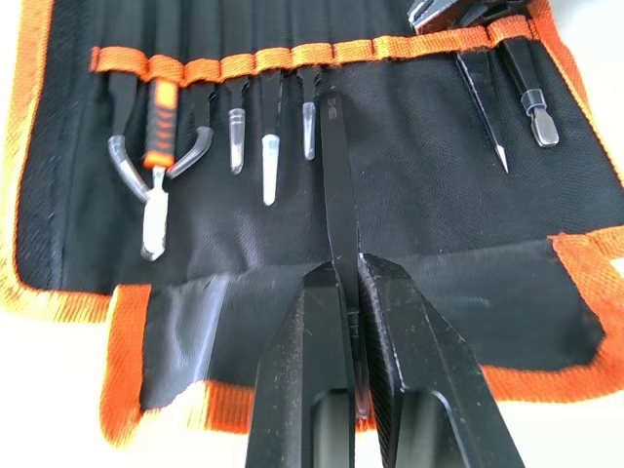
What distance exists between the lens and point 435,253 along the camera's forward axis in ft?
0.420

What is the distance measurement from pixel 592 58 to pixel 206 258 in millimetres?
171

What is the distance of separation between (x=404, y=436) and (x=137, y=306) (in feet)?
0.294

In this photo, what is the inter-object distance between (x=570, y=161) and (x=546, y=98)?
27mm

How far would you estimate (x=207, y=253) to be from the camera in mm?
131

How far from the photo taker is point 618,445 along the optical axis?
10.7 centimetres

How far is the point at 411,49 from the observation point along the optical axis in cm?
15.5

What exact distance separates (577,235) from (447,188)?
0.142 feet

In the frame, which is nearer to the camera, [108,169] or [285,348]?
[285,348]

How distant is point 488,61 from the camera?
153 mm

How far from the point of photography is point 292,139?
145mm

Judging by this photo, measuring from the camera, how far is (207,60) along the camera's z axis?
0.510 feet

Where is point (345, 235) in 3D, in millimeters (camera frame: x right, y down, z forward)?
(9, 1, 102)

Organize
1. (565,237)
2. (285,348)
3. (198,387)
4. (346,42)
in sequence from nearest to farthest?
(285,348) → (198,387) → (565,237) → (346,42)

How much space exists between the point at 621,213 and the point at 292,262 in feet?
0.356

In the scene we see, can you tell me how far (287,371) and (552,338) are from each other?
81 millimetres

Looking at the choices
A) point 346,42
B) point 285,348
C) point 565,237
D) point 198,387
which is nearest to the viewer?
point 285,348

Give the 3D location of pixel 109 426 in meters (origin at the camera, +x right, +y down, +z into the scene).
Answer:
(-0.051, 0.050, 0.097)

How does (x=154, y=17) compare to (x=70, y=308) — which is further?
(x=154, y=17)

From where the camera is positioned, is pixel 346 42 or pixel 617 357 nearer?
pixel 617 357

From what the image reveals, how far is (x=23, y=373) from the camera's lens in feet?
0.346

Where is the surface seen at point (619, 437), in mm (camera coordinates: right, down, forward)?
(88, 58, 108)

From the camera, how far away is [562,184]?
13.1 cm
